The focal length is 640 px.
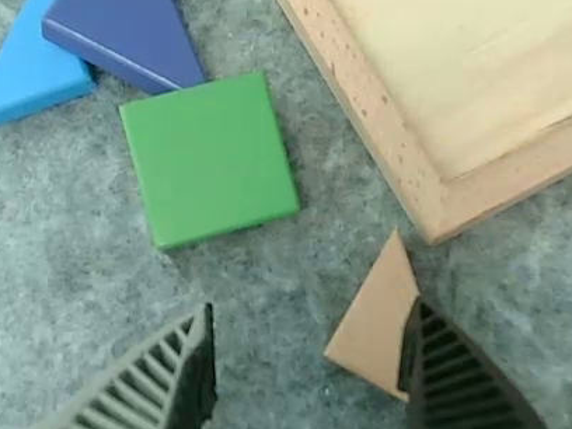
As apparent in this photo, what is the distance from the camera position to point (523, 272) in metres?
0.139

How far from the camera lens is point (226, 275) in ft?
0.469

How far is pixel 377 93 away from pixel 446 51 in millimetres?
22

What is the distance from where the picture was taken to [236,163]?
0.431 ft

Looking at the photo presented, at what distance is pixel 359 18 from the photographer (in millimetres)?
151

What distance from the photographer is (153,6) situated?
0.147 m

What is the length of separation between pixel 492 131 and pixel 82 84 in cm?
9.4

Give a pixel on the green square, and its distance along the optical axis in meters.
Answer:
(209,159), 0.131 meters

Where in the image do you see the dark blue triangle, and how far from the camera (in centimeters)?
(122, 13), 14.6 centimeters

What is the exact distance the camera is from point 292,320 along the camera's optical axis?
0.463 feet

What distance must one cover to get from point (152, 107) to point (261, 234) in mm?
37

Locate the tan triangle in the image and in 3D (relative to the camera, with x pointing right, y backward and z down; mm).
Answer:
[375, 320], at (18, -131, 22)

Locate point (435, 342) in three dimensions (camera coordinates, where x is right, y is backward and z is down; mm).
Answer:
(27, -117, 24)

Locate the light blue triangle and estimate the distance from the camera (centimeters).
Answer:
(24, 63), 14.7 centimeters

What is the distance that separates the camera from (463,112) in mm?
147

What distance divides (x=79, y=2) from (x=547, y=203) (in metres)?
0.114

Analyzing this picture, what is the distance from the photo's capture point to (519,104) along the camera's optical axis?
147 mm

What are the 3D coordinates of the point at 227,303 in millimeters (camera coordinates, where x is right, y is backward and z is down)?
(-13, -142, 20)
